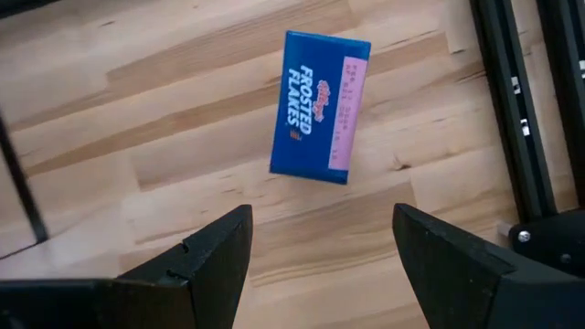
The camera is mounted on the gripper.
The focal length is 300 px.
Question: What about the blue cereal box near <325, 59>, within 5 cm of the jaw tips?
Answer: no

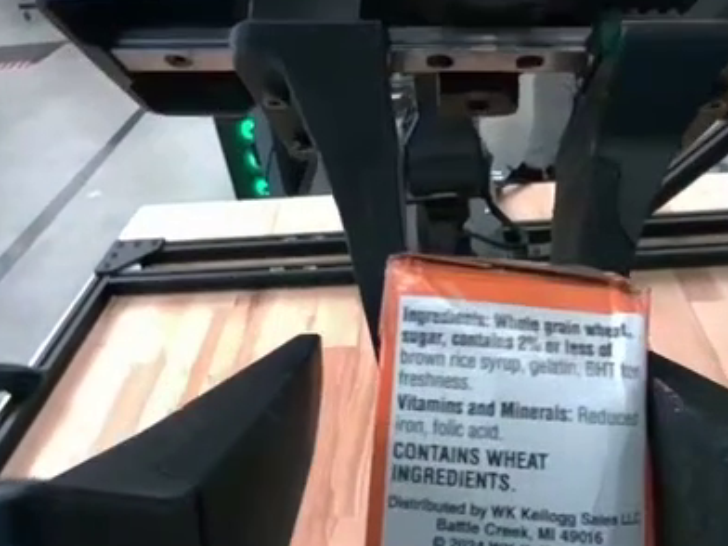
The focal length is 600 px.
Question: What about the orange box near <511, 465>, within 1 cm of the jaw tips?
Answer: no

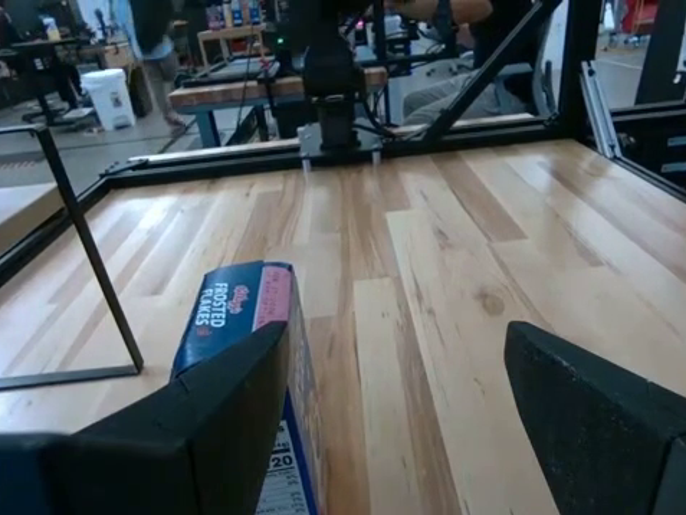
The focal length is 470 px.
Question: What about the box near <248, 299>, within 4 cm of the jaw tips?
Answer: no

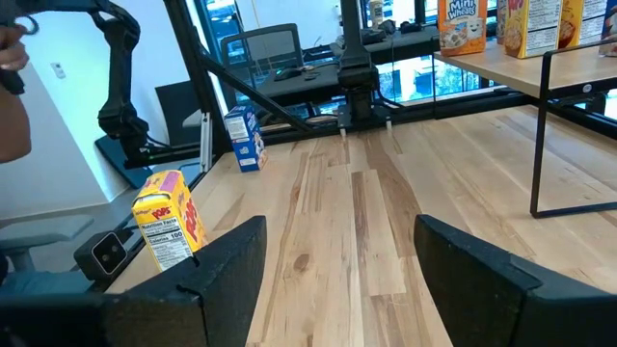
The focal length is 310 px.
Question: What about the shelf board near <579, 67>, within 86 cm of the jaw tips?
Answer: yes

